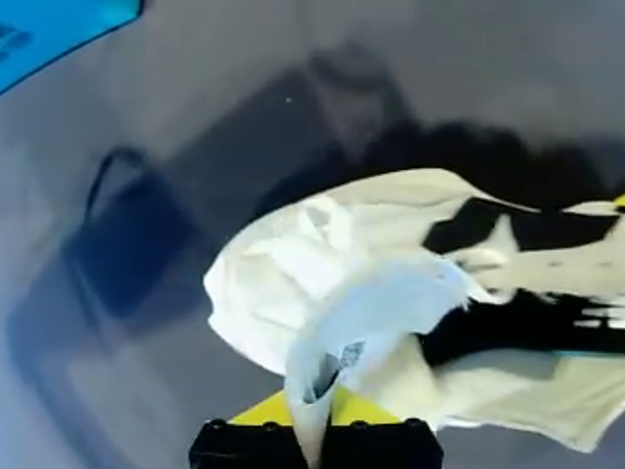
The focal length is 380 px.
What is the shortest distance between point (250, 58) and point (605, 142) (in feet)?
0.732

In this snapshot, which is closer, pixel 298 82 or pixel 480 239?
pixel 480 239

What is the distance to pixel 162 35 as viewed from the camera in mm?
238

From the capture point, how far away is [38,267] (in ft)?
0.996

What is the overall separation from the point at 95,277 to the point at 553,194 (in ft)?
1.098

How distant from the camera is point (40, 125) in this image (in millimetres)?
283

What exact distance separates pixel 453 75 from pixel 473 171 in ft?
0.182

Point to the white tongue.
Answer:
(366,339)

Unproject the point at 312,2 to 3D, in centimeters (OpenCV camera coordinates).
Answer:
(0.0, -14.4, 20.7)

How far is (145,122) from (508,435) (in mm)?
331

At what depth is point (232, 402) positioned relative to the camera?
257mm

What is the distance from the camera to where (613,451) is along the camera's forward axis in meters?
0.183

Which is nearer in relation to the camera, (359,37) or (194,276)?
(359,37)

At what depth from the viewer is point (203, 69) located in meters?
0.232

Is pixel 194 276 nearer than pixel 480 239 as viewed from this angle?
No

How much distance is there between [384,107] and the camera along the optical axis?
8.07 inches

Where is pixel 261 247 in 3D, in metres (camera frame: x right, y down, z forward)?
(-0.023, 0.006, 0.174)

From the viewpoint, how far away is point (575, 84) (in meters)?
0.172
